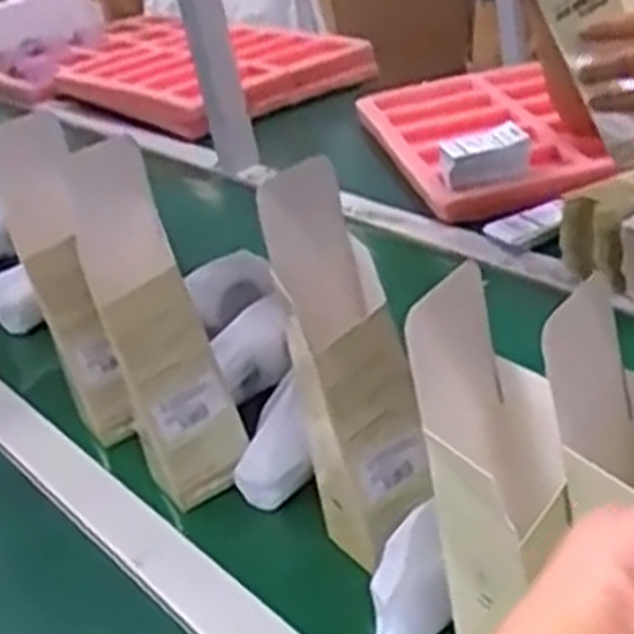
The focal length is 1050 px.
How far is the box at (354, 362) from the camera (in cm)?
59.7
